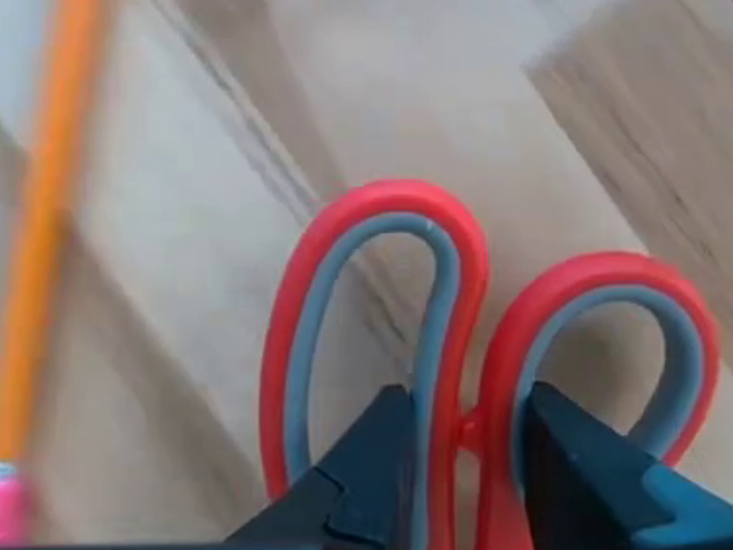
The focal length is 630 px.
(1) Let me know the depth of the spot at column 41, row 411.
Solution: 14.0 centimetres.
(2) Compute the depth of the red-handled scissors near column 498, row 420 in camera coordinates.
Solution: 10.1 centimetres.
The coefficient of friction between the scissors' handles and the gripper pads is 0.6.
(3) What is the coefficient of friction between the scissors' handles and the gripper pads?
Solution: The coefficient of friction between the handles and the gripper pads is 0.6.
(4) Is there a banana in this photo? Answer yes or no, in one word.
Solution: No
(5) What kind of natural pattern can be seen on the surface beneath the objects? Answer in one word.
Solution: Woodgrain
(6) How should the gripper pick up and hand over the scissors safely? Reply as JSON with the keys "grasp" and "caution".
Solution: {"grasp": "close the jaws firmly on a handle loop to lift, then set them down so a person can take them by the handles", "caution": "keep the blades closed and pointed away from people"}
